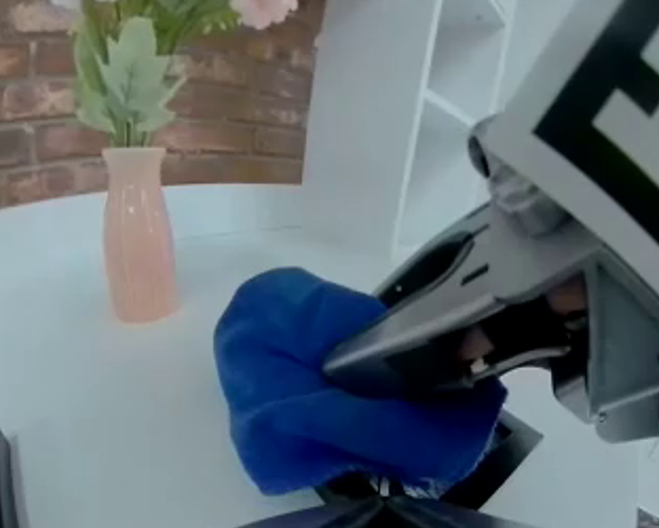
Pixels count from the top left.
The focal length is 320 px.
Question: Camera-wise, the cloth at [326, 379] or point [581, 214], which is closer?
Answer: point [581, 214]

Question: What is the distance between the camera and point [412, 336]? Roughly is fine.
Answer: 11 cm

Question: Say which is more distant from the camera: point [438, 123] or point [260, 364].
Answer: point [438, 123]

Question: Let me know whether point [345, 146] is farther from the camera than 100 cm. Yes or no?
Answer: no

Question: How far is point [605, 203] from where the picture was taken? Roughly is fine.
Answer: 6 cm

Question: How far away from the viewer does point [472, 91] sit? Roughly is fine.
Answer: 62 cm

